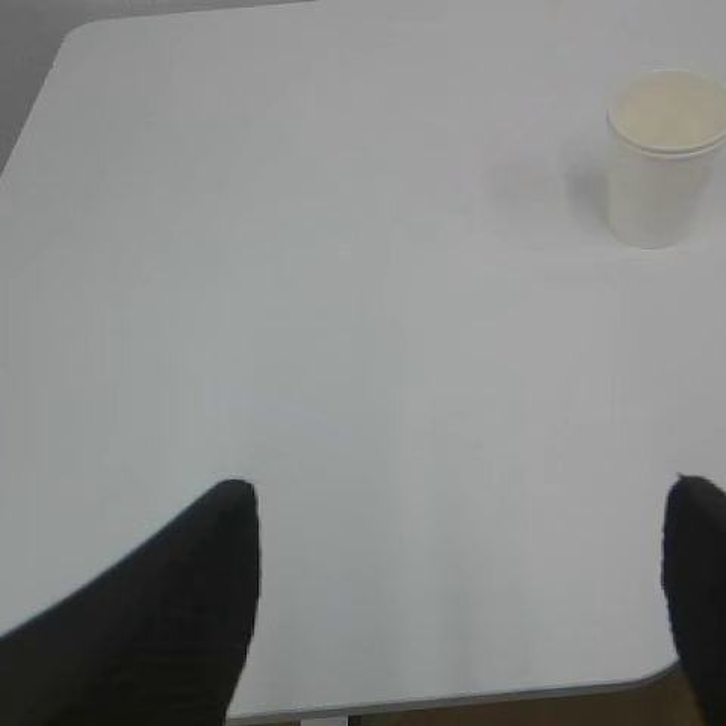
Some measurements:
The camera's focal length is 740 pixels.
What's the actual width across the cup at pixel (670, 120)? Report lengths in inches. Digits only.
2.3
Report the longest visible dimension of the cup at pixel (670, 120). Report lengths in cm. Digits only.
10.4
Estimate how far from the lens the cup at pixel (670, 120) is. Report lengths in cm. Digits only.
44.2
